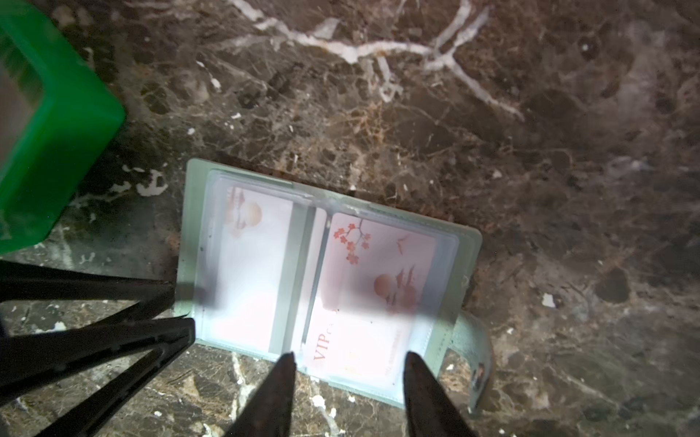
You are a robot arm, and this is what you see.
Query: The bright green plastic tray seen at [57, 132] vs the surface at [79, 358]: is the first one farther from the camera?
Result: Yep.
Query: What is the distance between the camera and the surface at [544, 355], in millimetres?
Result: 133mm.
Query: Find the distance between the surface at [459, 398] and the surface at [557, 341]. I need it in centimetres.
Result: 6.0cm.
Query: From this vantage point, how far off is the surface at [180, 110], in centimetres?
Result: 14.1cm.
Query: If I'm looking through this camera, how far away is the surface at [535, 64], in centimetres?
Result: 11.5cm.
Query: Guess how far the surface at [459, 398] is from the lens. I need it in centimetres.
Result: 14.3cm.
